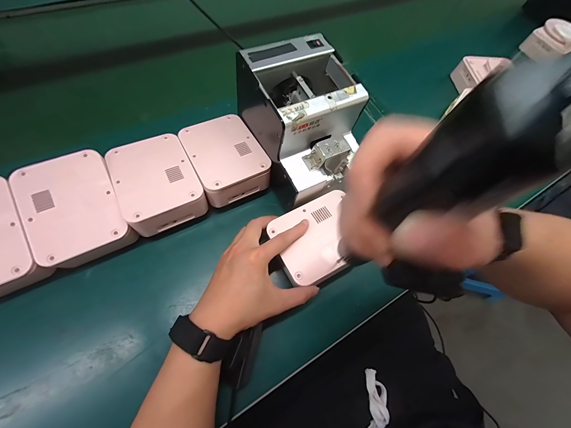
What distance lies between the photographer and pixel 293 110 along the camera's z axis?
28.1 centimetres

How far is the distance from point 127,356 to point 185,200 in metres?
0.196

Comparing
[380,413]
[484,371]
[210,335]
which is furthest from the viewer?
[484,371]

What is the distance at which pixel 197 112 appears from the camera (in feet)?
1.490

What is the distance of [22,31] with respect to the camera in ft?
1.980

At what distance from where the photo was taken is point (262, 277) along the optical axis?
0.897 ft

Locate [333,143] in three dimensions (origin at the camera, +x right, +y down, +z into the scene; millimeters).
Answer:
(63, -93, 327)

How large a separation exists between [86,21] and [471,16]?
3.732 ft

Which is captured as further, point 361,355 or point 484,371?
point 484,371

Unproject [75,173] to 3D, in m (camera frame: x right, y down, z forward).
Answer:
(-0.260, -0.051, 0.308)

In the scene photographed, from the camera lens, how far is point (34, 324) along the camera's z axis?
0.981 feet

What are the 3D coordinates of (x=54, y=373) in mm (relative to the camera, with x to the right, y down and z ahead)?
(-254, 176, 274)

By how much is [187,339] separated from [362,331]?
1.060 feet

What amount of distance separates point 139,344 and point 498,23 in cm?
119.2

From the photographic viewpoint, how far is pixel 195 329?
248 mm

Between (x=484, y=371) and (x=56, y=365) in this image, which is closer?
(x=56, y=365)

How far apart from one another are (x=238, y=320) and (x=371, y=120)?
17.33 inches

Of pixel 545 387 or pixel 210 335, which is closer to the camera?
pixel 210 335

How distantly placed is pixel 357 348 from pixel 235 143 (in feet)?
1.311

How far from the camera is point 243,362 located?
270 millimetres

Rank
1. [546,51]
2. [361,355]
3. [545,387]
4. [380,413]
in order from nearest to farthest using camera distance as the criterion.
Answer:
[380,413], [361,355], [546,51], [545,387]

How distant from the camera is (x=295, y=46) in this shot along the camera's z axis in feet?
1.051

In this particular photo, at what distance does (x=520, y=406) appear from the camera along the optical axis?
92.4 centimetres
